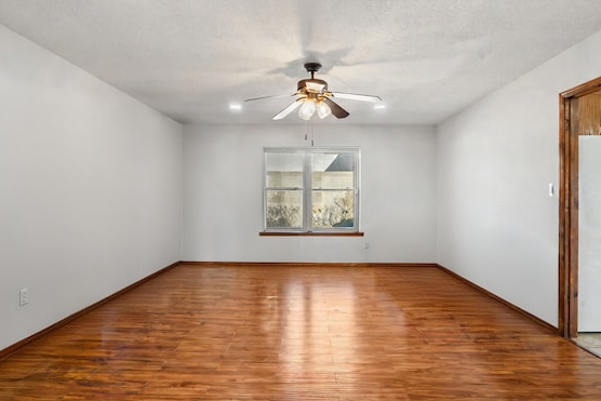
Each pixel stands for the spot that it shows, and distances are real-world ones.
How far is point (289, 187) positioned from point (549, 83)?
392cm

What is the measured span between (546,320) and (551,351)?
1.81ft

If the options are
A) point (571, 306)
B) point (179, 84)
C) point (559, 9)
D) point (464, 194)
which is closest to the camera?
point (559, 9)

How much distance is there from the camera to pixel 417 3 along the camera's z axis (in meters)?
2.15

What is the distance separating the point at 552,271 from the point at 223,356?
9.75 ft

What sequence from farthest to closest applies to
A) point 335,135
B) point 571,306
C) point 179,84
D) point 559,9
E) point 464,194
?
point 335,135
point 464,194
point 179,84
point 571,306
point 559,9

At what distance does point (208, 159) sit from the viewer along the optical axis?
5.86 m

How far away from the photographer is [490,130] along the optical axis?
4105 millimetres

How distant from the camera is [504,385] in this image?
2215 mm

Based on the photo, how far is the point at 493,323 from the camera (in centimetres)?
327

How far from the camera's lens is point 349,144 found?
584 cm

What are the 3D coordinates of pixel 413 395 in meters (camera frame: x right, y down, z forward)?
(0.70, 1.21, 2.12)

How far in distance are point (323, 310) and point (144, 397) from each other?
1930mm

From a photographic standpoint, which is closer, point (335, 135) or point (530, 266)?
point (530, 266)

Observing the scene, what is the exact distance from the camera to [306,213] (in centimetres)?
599

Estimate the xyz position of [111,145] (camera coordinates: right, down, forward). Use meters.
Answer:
(-2.16, -0.63, 3.93)

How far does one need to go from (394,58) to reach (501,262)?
8.59ft

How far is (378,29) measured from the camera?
8.18ft

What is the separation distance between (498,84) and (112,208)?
4.59 meters

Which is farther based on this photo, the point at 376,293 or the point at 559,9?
the point at 376,293

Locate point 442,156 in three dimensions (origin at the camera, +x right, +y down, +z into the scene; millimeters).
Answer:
(2367, -740, 5607)

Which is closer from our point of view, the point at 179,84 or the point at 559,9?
the point at 559,9

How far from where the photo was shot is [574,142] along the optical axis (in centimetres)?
287
